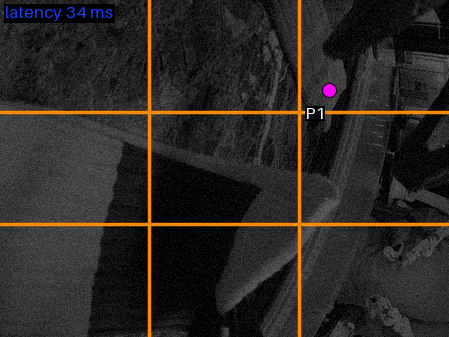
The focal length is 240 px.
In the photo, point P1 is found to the right of the gripper.
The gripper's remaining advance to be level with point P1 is 12.1 cm.
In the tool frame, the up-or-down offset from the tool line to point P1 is 7.2 cm up.
